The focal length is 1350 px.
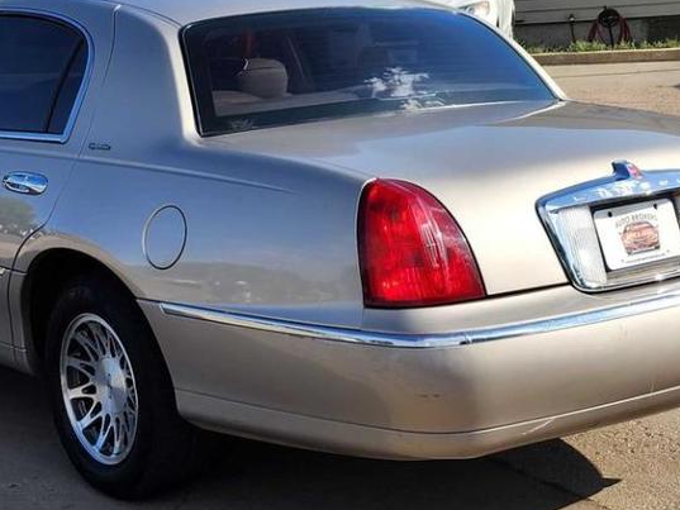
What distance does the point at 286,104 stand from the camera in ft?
13.9

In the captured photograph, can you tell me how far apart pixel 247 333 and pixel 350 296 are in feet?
1.11

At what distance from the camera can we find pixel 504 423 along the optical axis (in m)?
3.44

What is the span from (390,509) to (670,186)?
1.30 meters

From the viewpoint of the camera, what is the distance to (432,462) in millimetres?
4594

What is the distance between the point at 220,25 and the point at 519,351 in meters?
1.64

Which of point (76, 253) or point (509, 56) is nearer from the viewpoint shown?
point (76, 253)

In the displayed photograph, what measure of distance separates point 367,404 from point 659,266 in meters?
0.92

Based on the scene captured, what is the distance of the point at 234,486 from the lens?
4373 mm

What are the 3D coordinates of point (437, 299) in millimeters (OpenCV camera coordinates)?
(244, 111, 3410)

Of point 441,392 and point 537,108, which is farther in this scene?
point 537,108

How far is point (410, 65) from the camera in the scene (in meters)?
4.59

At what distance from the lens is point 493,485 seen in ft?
14.3

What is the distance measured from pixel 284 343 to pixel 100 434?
3.35 feet

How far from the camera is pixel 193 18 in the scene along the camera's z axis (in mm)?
4367

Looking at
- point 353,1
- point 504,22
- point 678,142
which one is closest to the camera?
point 678,142

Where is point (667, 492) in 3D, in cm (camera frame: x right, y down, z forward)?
(102, 74, 427)

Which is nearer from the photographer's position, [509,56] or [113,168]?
[113,168]

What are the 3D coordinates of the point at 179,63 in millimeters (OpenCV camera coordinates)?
(-501, -596, 4160)

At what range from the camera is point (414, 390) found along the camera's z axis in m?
3.37

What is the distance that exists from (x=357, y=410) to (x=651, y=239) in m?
0.96

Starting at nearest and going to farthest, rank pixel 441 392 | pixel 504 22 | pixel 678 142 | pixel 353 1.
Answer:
pixel 441 392, pixel 678 142, pixel 353 1, pixel 504 22

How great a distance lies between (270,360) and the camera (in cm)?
359
